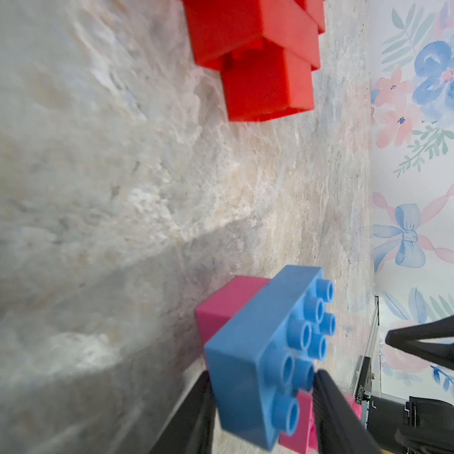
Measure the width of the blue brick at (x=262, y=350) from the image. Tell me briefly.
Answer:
Probably around 3.3 centimeters.
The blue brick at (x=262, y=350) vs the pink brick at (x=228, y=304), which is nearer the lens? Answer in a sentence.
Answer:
That would be the blue brick.
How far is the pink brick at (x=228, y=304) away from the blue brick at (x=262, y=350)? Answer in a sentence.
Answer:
My estimate is 2.9 centimeters.
